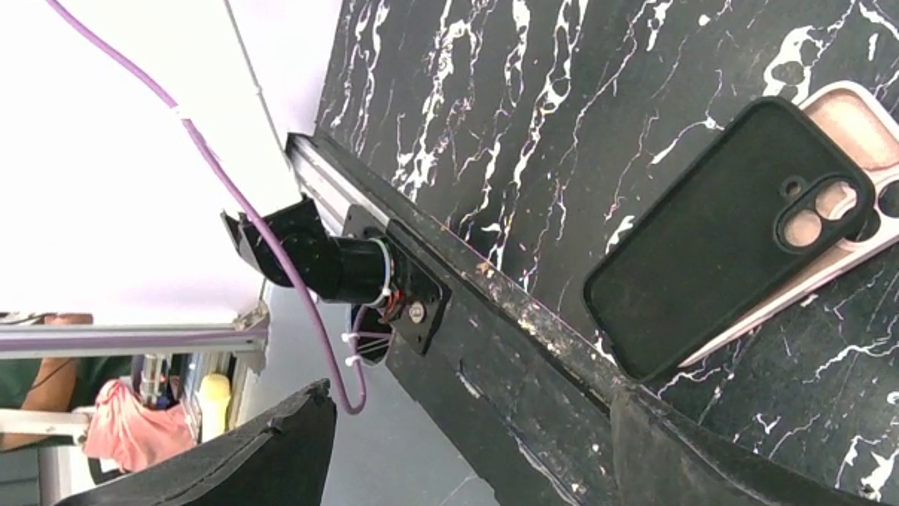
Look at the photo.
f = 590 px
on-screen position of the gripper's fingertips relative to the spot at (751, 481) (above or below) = above
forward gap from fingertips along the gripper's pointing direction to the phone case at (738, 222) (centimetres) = 13.9
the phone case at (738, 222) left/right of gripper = right
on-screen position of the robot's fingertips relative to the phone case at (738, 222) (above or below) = below
